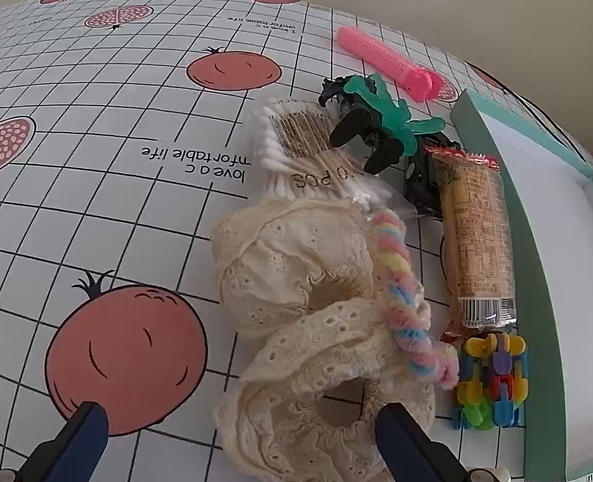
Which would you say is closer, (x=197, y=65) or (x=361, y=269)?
(x=361, y=269)

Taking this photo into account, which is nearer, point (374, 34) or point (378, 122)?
point (378, 122)

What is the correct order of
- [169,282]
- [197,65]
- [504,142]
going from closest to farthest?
[169,282]
[197,65]
[504,142]

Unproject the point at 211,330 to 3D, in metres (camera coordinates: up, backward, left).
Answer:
(-0.035, -0.131, 0.033)

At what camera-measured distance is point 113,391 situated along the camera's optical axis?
109mm

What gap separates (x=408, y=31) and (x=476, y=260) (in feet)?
1.400

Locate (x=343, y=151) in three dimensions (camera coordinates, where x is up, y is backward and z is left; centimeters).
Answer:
(4.4, -16.6, -2.4)

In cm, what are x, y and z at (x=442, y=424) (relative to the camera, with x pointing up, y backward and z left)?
(-7.8, -13.3, -7.0)

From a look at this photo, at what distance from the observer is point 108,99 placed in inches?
7.67

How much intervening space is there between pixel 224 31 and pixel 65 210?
224mm

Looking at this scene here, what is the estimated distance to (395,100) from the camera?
0.262 meters

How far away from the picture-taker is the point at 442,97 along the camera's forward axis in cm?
29.4

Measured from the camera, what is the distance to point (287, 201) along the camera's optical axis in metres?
0.128

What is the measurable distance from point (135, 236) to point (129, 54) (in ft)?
0.604

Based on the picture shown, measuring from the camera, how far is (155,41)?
0.246 meters

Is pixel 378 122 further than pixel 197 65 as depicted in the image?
No

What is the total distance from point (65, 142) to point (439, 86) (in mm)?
285

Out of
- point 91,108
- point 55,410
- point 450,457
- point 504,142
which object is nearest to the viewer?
point 450,457

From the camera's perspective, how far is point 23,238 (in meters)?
0.132

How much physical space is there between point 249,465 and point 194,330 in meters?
0.057

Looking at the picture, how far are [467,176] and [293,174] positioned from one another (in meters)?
0.084

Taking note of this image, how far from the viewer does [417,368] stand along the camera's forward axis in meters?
0.102

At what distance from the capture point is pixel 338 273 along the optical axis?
0.118 meters
